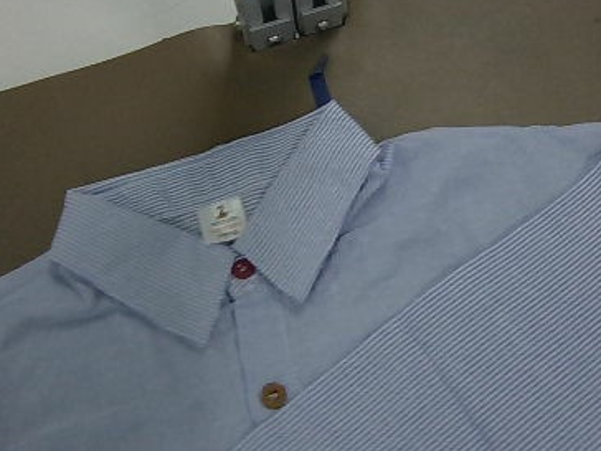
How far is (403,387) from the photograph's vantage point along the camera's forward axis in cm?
39.1

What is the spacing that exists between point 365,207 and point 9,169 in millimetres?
216

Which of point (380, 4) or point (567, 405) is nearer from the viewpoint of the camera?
point (567, 405)

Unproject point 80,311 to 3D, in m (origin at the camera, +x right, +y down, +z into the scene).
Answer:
(-0.119, 0.046, 0.426)

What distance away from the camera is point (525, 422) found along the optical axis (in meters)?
0.379

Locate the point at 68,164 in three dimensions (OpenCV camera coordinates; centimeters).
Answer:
(-13.9, -3.7, 46.6)

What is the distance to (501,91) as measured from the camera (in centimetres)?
45.8

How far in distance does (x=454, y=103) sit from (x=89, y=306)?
0.241 metres

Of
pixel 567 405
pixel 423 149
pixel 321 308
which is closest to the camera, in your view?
pixel 567 405

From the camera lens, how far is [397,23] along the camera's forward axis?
485 millimetres

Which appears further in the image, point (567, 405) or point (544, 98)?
point (544, 98)

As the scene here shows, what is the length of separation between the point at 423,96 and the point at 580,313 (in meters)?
0.157

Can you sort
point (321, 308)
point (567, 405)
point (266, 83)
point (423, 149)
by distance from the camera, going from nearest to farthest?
point (567, 405) < point (321, 308) < point (423, 149) < point (266, 83)

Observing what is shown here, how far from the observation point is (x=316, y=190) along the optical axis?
0.432m

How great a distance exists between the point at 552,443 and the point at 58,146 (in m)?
0.325

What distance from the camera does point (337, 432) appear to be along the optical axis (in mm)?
388

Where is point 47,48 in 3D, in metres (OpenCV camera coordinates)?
(-0.211, -0.147, 0.639)

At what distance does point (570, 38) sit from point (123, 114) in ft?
0.937

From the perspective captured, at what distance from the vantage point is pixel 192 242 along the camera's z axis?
0.434m

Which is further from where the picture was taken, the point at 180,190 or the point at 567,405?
the point at 180,190

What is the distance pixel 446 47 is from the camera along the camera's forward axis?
47.5 centimetres

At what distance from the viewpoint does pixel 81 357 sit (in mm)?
417

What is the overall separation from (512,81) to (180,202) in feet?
0.702
